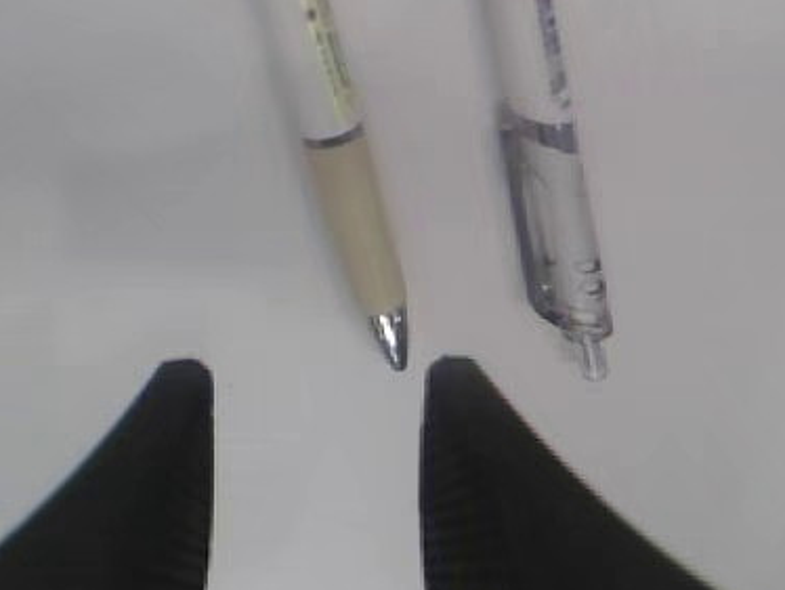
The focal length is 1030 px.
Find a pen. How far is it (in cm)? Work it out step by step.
Pixel: (548, 198)
Opposite edges: (494, 40), (556, 29)
Size in pixels = √((556 − 494)² + (40 − 29)²) = 63 px
Real size ≈ 1.1 cm
Distance from the camera = focal length × real size ÷ size in pixels = 1030 × 1.1 ÷ 63 = 18.0 cm
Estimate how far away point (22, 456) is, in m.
0.210
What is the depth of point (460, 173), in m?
0.204
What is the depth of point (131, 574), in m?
0.076
